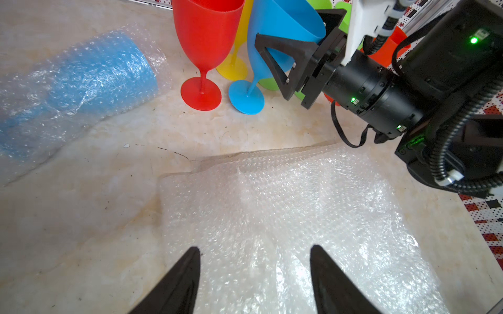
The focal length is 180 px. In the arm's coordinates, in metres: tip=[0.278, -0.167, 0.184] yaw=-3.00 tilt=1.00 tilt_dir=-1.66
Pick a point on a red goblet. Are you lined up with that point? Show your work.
Red goblet: pixel (207, 35)
Going straight down, the gripper lands at: (212, 255)
Error right in the picture: about -0.048 m
Error up in the picture: about 0.212 m
Picture right, in the arm's axes = (cos(yaw), sin(yaw)) = (cos(-3.00), sin(-3.00)) = (-0.990, -0.141)
Picture up, in the arm's axes = (-sin(yaw), cos(yaw)) = (0.141, -0.990)
Move = error right * picture right + error up * picture up = -0.048 * (-0.990, -0.141) + 0.212 * (0.141, -0.990) = (0.077, -0.203) m
Target = tip + move = (0.278, -0.167) + (0.077, -0.203) = (0.355, -0.370) m
Distance to move = sqrt(0.077^2 + (-0.203)^2) = 0.217 m
Lined up (within 0.02 m)? 0.217 >= 0.02, so no
